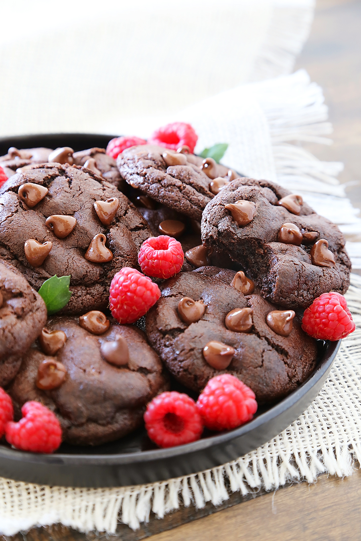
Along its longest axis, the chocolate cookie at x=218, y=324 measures 6.8 centimetres.
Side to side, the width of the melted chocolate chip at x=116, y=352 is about 1.0 centimetres.
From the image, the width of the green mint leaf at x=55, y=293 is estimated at 1.2 centimetres.
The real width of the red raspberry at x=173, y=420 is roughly 2.1 centimetres.
